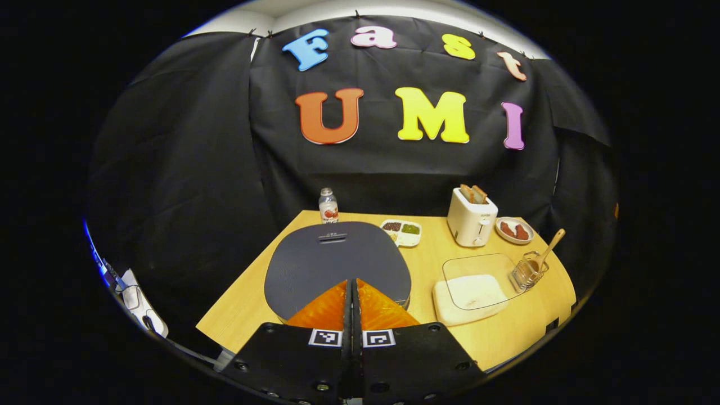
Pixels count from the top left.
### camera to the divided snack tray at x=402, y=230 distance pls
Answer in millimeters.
Somewhere near 638 mm.

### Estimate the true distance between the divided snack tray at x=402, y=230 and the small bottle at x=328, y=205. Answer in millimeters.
~287 mm

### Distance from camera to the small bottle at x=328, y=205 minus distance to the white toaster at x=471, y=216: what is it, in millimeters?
About 111 mm further away.

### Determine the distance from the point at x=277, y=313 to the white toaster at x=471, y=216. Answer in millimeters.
The distance is about 558 mm.

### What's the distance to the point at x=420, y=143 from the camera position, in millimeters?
Estimated at 734 mm.

